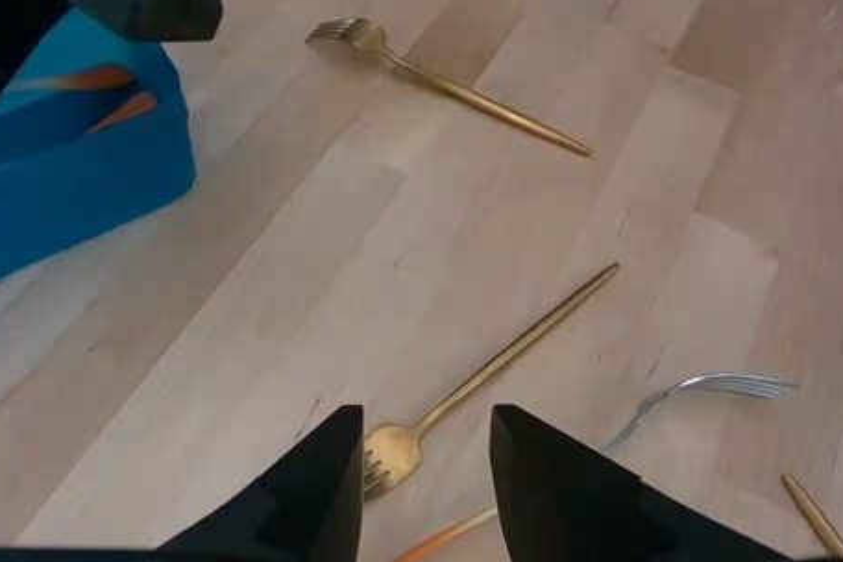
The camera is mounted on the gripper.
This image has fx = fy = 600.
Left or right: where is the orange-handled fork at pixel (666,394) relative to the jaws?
right

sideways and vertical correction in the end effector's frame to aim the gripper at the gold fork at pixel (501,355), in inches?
right: 2.0, then down: 2.1

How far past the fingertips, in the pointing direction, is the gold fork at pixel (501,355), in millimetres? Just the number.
157

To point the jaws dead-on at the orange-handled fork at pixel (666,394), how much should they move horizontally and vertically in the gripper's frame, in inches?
right: 4.8, then down: 2.6

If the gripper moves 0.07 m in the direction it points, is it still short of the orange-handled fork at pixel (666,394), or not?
Yes.

